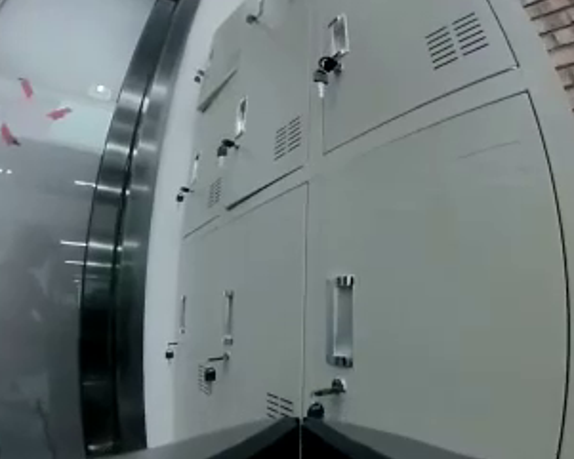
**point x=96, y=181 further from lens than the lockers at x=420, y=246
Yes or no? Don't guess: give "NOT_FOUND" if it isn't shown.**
yes

